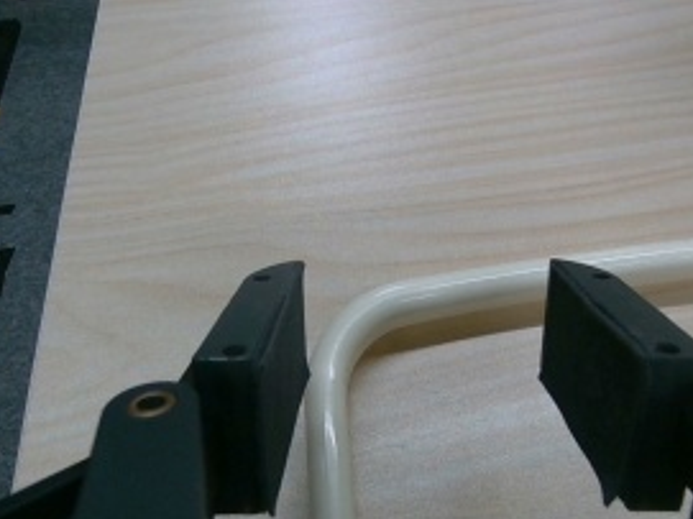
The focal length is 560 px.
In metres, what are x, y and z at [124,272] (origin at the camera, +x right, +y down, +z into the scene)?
(-0.063, 0.004, 0.163)

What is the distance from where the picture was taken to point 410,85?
8.09 inches

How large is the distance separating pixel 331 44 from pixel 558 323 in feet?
0.55

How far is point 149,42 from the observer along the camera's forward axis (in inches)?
8.86

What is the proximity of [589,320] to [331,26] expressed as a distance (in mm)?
185

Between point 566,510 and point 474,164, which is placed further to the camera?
point 474,164

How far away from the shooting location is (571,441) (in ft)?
0.43

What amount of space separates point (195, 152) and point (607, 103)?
5.81 inches

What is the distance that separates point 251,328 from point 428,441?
0.07m

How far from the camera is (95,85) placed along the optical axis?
0.693 ft

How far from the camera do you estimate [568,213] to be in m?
0.17

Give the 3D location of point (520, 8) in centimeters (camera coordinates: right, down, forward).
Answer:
(7.4, -10.7, 23.2)

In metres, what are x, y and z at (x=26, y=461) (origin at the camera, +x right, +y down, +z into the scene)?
(-0.075, 0.047, 0.134)

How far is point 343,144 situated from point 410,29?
7.2 cm

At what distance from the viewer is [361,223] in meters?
0.17

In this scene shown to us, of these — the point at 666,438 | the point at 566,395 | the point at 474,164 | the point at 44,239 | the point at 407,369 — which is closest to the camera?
the point at 666,438

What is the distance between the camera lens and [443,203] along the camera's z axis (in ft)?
0.57

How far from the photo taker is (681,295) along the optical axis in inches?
5.94

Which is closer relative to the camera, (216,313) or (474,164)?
(216,313)

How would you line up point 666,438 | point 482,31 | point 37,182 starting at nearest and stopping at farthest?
point 666,438 < point 482,31 < point 37,182

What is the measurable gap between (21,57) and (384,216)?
1.39 meters

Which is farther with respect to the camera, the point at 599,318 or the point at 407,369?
the point at 407,369

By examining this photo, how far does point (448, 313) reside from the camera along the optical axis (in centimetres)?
14.6
